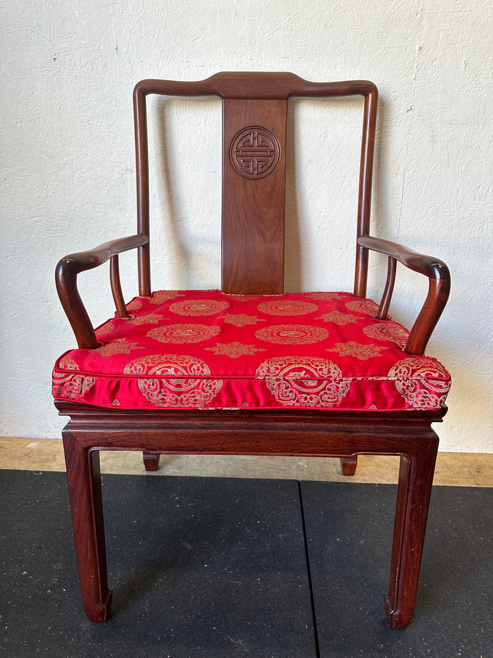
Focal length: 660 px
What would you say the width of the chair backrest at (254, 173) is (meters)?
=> Around 0.457 meters.
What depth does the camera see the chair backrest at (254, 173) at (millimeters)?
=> Around 1286 millimeters.
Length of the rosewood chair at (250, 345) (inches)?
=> Around 33.0 inches.
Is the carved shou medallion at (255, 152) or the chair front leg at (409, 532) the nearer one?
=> The chair front leg.
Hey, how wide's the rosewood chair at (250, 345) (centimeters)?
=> Around 54.4 centimeters.
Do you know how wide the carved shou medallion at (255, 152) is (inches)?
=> Around 3.9 inches.
